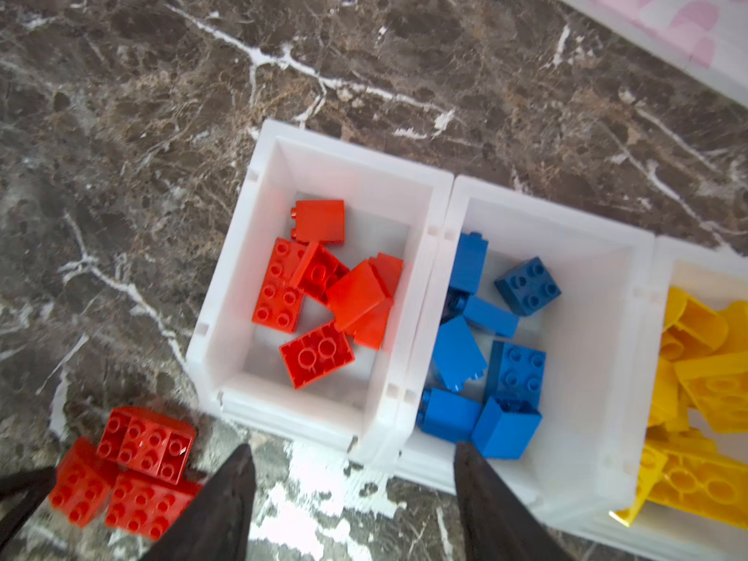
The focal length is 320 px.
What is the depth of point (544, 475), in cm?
20.1
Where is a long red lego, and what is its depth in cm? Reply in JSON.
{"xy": [147, 441], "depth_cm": 22.7}
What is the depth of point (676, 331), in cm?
20.9
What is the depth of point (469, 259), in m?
0.23
